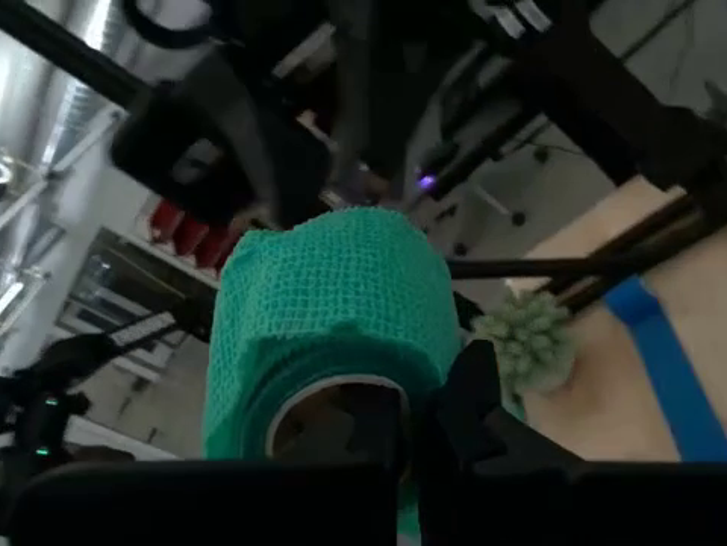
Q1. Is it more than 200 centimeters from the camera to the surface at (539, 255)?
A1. no

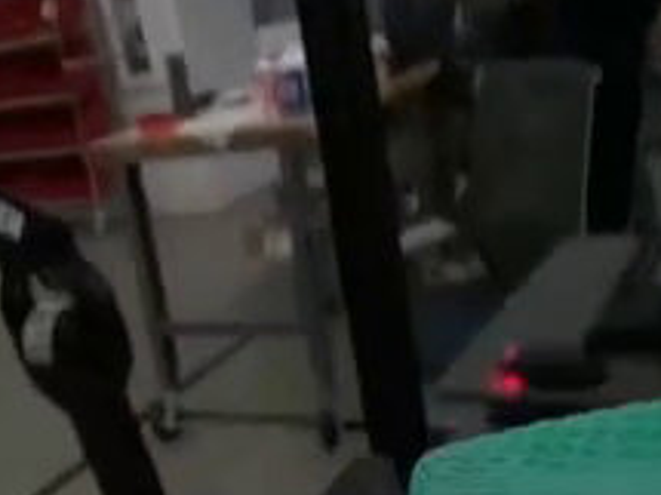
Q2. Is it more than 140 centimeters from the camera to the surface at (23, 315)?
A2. no

